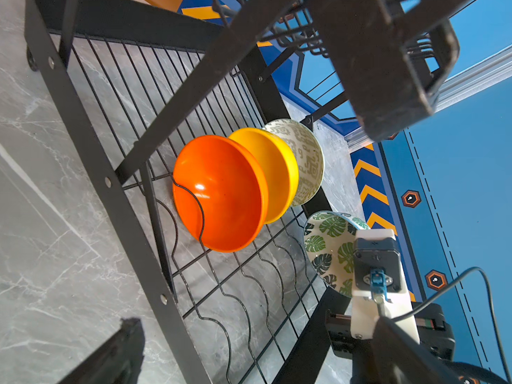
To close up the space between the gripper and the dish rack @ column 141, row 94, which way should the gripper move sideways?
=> left
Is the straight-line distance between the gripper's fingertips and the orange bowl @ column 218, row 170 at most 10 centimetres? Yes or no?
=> No
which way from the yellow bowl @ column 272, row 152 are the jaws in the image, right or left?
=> left
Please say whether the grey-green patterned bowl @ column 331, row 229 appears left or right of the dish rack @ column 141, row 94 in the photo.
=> right
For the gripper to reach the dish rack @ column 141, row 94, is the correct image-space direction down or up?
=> up
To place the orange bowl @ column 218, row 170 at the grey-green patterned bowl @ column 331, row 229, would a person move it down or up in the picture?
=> down
